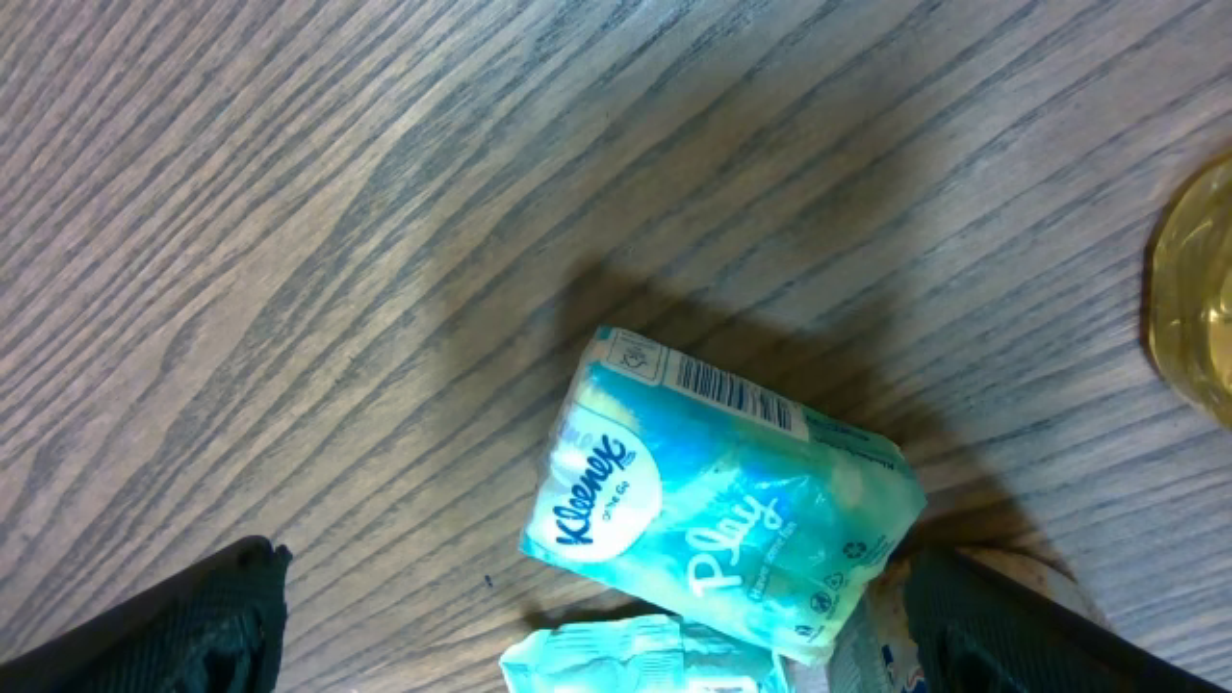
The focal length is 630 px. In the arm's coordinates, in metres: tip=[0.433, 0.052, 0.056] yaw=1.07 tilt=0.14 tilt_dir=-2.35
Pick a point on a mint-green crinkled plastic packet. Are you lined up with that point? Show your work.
Mint-green crinkled plastic packet: at (724, 503)
Going straight down, the gripper lands at: (633, 452)
Offset right in the picture ≈ 0.019 m
Offset up in the picture ≈ -0.010 m
Picture right, in the arm's axes = (cos(yaw), sin(yaw)) = (cos(1.07), sin(1.07)) = (0.480, 0.877)
Picture up, in the arm's axes = (-sin(yaw), cos(yaw)) = (-0.877, 0.480)
Move = offset right × picture right + offset up × picture up = 0.019 × (0.480, 0.877) + (-0.010) × (-0.877, 0.480) = (0.018, 0.012) m
Target = tip + move = (0.433, 0.052) + (0.018, 0.012) = (0.451, 0.064) m
Distance to move = √(0.018² + 0.012²) = 0.022 m
Lined up (within 0.02 m)? 0.022 ≥ 0.02, so no
